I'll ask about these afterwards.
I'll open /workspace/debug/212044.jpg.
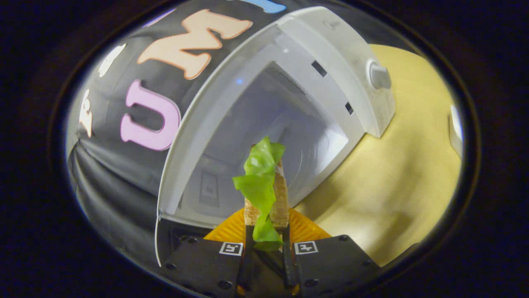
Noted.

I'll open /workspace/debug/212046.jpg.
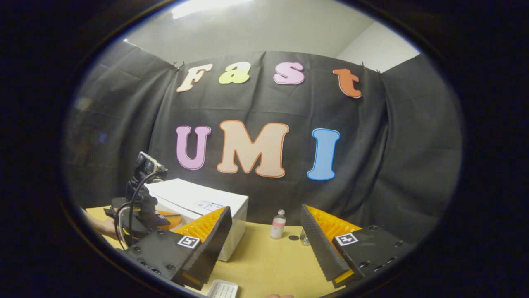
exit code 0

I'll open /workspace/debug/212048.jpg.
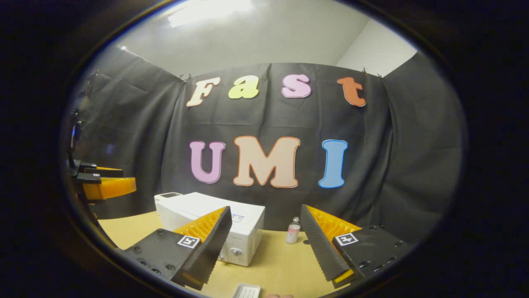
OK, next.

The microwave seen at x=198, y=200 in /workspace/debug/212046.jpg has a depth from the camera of 42 centimeters.
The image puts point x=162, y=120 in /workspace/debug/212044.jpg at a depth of 35 centimeters.
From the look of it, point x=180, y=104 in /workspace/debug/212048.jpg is 89 centimeters from the camera.
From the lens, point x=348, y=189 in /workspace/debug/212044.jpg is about 20 centimeters away.
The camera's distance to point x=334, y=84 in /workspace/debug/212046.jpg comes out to 64 centimeters.
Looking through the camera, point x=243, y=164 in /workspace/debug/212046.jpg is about 68 centimeters away.
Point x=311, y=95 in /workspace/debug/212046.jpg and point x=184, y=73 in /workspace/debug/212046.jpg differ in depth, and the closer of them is point x=311, y=95 in /workspace/debug/212046.jpg.
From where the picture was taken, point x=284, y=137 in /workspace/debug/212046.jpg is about 67 centimeters away.
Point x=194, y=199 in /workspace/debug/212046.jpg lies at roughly 41 centimeters from the camera.
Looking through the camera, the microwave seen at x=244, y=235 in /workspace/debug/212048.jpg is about 32 centimeters away.
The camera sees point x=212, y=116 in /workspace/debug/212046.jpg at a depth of 71 centimeters.
